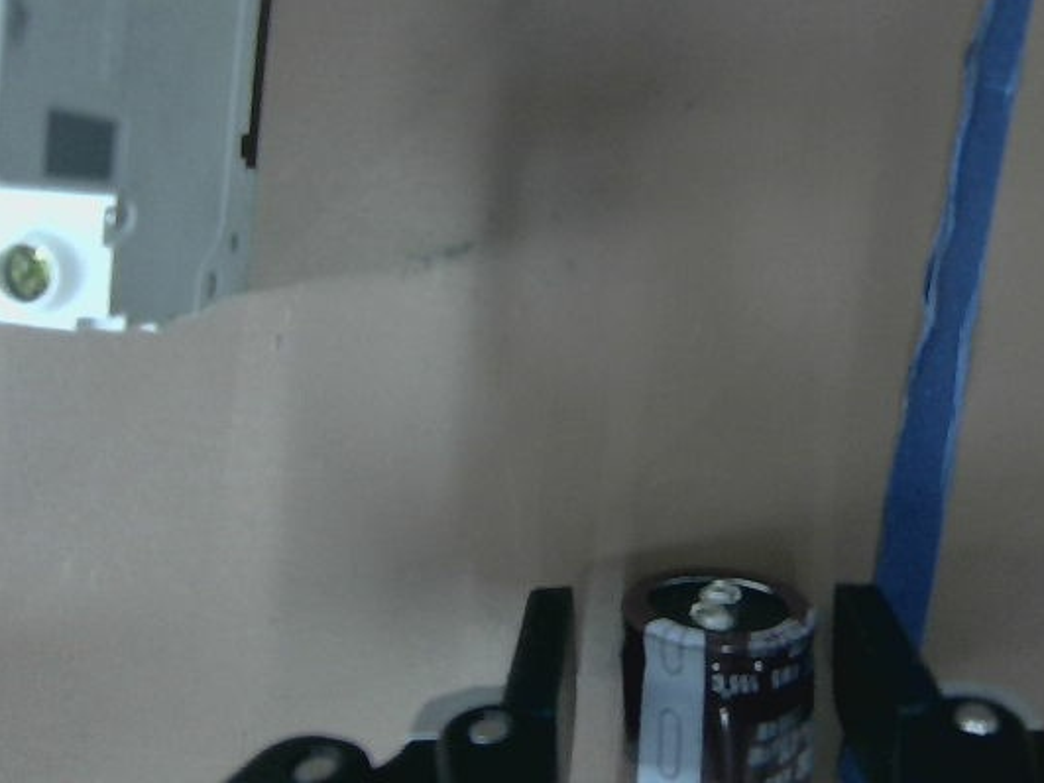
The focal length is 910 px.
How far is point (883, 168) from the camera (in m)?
0.152
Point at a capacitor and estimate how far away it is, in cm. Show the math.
Pixel: (718, 644)
Opposite edges: (624, 676), (812, 676)
Apparent span = 812 - 624 = 188 px
Actual span ≈ 2.8 cm
Depth = focal length · actual span / apparent span = 910 · 2.8 / 188 = 13.6 cm
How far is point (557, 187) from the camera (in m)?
0.150
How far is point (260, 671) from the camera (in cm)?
15.4
